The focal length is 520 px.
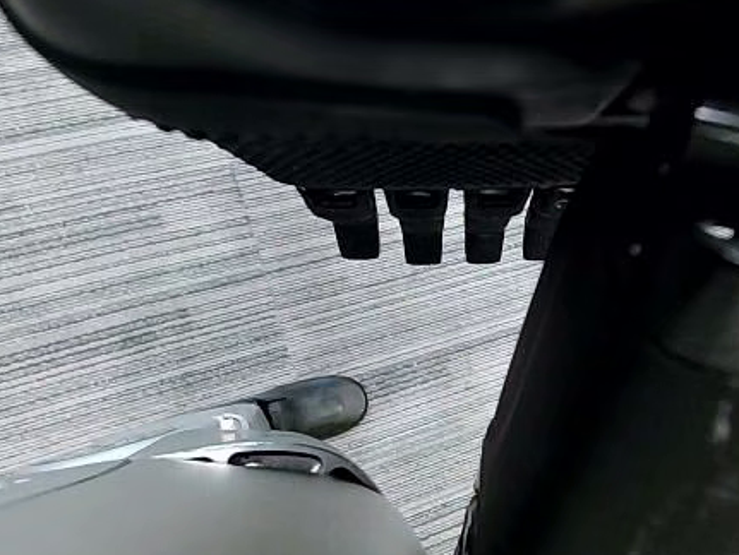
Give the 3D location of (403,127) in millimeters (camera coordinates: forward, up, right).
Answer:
(63, 17, 4)

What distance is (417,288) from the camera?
0.642 m

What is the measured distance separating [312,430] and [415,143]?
0.560 metres

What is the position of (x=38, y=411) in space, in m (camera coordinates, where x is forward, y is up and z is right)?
(0.581, -0.139, -0.330)

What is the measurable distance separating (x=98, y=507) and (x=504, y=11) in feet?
0.360

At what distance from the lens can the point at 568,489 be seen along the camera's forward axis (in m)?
0.057

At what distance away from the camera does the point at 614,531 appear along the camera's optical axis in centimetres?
5.5

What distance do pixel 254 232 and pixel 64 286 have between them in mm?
198

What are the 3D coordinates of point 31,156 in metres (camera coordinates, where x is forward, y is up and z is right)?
(0.638, 0.125, -0.353)

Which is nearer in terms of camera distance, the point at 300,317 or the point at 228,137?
the point at 228,137

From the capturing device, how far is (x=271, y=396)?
1.948 ft

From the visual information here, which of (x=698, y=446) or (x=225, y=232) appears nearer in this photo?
(x=698, y=446)

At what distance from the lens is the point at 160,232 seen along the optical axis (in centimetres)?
63.2

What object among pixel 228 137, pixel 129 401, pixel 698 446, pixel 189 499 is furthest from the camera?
pixel 129 401

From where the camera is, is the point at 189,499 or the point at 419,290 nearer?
the point at 189,499

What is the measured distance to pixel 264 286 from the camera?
2.059 feet

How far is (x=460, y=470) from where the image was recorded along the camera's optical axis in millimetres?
594

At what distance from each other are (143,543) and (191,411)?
1.729 ft

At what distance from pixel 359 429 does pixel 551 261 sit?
1.872ft

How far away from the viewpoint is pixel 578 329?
5.3 centimetres

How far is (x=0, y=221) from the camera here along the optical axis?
0.620 m

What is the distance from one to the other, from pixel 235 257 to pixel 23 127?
25.4cm

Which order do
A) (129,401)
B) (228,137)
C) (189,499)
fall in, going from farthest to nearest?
(129,401)
(189,499)
(228,137)
